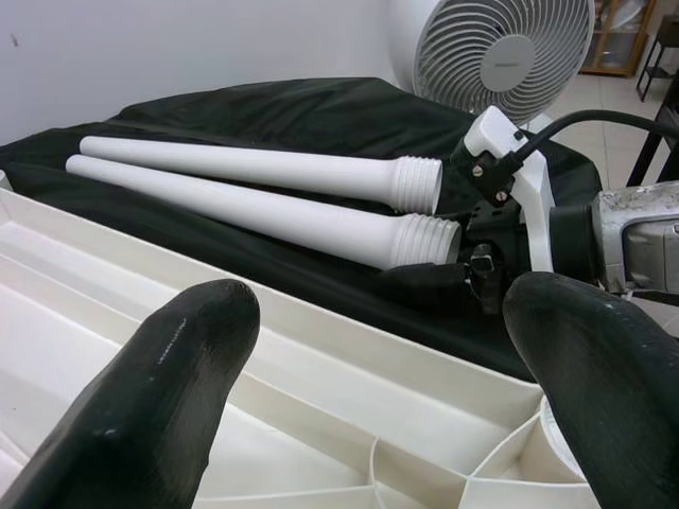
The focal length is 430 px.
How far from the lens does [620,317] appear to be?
0.231 feet

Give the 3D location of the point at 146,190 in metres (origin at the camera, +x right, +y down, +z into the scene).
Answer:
(-0.180, -0.058, 0.395)

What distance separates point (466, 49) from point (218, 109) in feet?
1.080

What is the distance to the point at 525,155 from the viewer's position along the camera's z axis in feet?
0.710

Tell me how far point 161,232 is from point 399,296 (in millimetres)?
205

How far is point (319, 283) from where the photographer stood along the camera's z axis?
11.65 inches

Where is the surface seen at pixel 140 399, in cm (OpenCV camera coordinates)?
(-2.8, 2.0, 5.9)

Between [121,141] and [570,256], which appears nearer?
[570,256]

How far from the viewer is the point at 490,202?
0.241 metres

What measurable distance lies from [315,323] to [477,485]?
11.7cm

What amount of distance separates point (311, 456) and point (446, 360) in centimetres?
7.8

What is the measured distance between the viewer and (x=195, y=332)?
0.241 feet

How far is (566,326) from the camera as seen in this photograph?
7.9cm

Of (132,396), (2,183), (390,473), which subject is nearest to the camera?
(132,396)

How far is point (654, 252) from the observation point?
0.213 metres

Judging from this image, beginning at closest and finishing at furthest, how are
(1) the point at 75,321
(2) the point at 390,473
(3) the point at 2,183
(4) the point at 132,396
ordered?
(4) the point at 132,396 < (2) the point at 390,473 < (1) the point at 75,321 < (3) the point at 2,183

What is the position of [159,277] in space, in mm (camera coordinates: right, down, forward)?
(-126, 17, 296)

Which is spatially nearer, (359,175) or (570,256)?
(570,256)

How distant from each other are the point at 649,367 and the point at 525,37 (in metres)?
0.591

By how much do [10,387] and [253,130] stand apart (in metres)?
0.357

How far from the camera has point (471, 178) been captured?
23.0 centimetres

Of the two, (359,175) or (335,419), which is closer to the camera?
(335,419)

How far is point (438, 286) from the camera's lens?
9.90 inches
